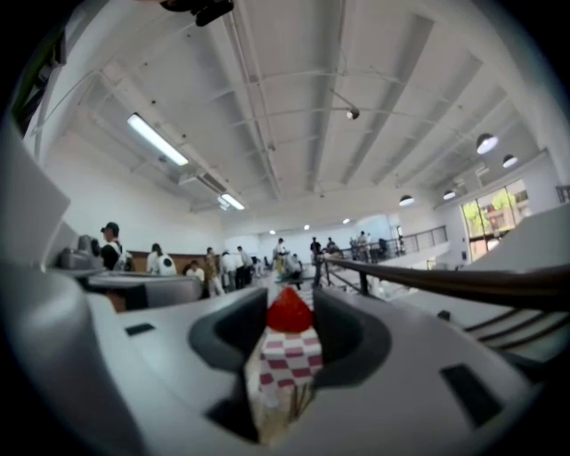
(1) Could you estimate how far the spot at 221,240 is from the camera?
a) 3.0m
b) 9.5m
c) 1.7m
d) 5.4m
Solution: d) 5.4m
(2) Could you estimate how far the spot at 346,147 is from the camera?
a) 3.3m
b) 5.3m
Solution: a) 3.3m
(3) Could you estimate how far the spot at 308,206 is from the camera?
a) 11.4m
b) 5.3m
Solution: b) 5.3m
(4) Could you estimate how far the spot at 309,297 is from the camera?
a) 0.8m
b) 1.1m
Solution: b) 1.1m
